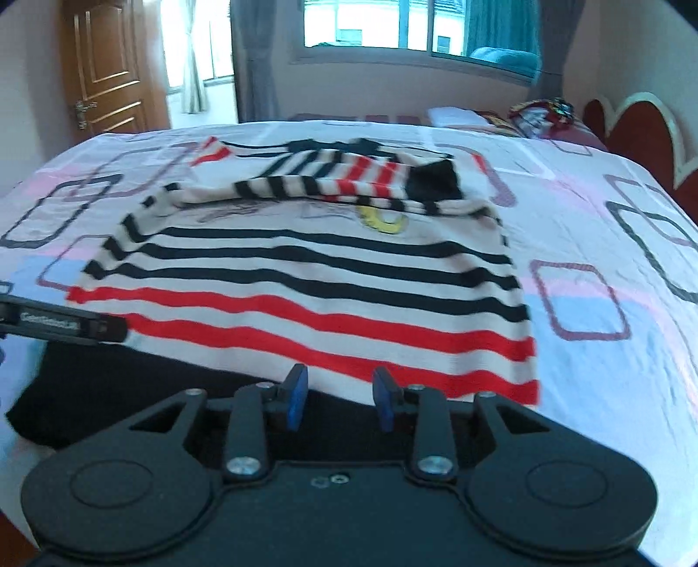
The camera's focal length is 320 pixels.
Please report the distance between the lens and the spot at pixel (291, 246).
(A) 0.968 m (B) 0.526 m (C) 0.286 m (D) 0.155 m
(C)
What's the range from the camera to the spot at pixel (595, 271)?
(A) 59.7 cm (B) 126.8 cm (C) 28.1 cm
(C)
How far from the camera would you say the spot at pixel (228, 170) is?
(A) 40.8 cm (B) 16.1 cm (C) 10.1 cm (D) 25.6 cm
(A)
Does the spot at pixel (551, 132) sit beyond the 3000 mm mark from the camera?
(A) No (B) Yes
(A)
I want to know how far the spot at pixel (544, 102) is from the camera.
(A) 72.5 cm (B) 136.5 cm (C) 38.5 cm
(B)
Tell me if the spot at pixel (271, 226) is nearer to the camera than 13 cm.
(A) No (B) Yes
(A)
